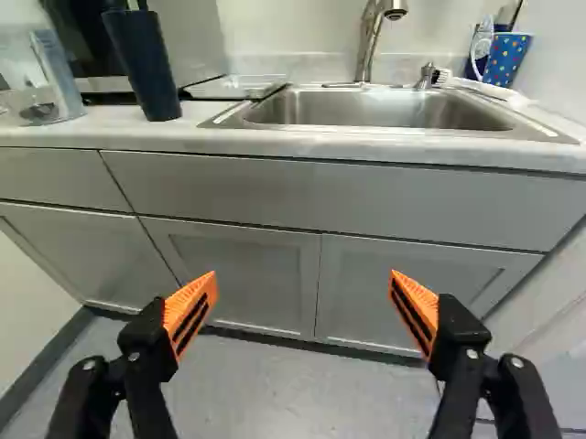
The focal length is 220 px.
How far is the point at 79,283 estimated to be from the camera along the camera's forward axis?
81.2 centimetres

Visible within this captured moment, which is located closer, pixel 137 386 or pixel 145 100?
pixel 137 386

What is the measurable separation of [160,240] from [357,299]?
1.972 ft

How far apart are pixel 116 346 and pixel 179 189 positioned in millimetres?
906

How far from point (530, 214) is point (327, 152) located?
15.04 inches

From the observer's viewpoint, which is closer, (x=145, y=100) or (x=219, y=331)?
(x=145, y=100)

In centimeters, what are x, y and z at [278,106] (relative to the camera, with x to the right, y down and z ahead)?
(-6.9, -37.8, 67.5)

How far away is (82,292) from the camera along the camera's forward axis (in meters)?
0.845

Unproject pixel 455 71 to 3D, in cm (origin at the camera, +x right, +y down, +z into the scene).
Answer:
(51.8, -52.6, 71.8)

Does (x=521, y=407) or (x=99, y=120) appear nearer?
(x=521, y=407)

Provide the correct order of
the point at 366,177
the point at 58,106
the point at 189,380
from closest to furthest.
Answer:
the point at 366,177, the point at 58,106, the point at 189,380

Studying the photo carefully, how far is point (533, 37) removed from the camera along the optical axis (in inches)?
20.54

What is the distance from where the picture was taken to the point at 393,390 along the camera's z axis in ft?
2.564

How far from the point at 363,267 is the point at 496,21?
822mm

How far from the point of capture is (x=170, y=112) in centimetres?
43.5

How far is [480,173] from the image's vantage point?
35.2cm

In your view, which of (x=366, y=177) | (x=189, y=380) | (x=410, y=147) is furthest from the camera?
(x=189, y=380)

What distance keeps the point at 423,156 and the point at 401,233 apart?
16.8 cm

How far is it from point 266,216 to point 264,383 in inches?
27.32

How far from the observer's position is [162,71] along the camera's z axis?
396 millimetres

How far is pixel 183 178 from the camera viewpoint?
1.485 ft

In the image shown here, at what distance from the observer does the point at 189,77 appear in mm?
592

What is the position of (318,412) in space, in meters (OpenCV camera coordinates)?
(0.059, 0.636, 0.746)
